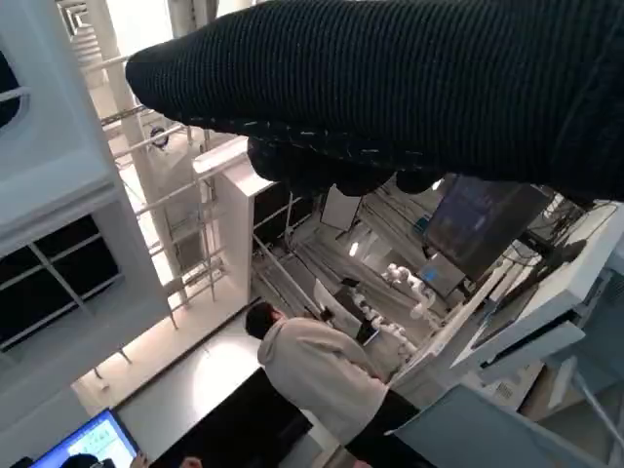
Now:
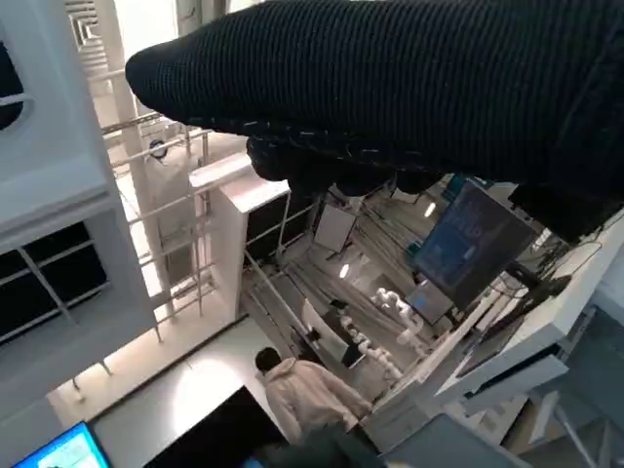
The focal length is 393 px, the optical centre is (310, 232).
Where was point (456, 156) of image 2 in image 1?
on the gripper
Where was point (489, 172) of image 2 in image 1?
on the gripper
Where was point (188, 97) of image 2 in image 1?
on the gripper
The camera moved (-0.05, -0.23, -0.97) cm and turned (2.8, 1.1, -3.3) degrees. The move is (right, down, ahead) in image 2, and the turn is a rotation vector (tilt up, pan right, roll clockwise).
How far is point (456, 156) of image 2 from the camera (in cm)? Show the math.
Same point in image 1: it moves with the camera, so can't triangulate
Depth ≈ 6.2 cm
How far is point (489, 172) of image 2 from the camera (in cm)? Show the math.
Same point in image 1: it moves with the camera, so can't triangulate
Depth ≈ 6.1 cm
